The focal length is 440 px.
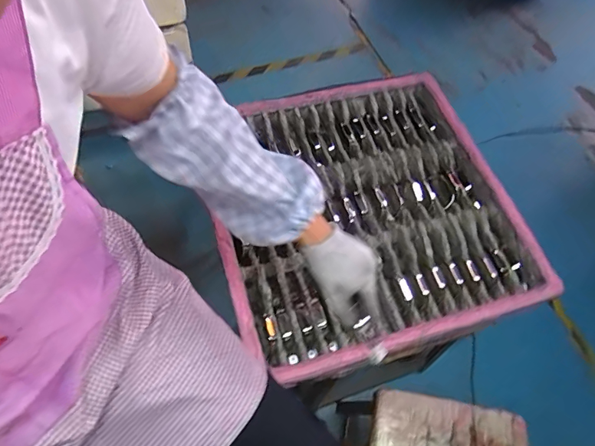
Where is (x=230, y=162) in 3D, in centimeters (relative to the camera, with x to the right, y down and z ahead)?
(-7.4, -6.7, 48.1)

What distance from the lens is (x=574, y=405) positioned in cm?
133.6

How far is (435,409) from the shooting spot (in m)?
0.810

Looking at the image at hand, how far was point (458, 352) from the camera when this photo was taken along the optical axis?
150.9cm

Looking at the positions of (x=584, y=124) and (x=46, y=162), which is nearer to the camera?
(x=46, y=162)

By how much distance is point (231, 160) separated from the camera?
0.482m

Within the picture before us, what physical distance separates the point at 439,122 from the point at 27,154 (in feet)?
2.768

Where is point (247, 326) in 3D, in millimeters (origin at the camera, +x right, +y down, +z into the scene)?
(-80, 164, 692)

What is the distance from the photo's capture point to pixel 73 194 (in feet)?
0.988

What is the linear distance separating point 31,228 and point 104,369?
25.7 centimetres

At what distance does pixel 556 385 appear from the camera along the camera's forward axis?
4.530ft

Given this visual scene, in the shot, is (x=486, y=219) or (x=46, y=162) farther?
(x=486, y=219)

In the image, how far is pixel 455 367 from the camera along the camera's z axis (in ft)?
4.864

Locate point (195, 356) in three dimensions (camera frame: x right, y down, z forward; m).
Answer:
(-0.124, 0.163, 0.531)

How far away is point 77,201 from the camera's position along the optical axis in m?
0.305

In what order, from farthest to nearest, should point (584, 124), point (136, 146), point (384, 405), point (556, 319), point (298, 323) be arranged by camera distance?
point (584, 124), point (556, 319), point (384, 405), point (298, 323), point (136, 146)

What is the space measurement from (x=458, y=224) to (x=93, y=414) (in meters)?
0.669

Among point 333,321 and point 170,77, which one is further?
point 333,321

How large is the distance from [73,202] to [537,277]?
787mm

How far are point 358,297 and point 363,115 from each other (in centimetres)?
55.5

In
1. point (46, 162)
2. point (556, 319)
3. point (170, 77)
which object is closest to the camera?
point (46, 162)

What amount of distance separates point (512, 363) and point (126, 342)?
1387mm

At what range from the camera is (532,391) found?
1.422m
